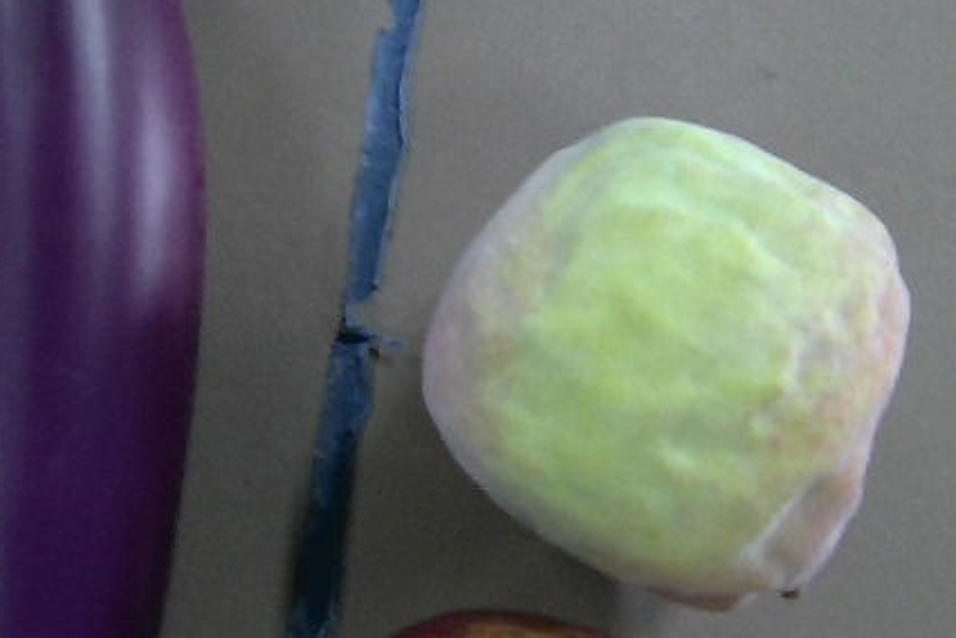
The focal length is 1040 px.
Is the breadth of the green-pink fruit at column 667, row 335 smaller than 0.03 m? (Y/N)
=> N
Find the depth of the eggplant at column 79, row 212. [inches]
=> About 6.8 in from the camera.
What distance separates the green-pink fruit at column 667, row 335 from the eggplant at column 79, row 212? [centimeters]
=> Somewhere around 9.8 cm.
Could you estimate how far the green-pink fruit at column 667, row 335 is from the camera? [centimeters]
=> About 13.8 cm from the camera.
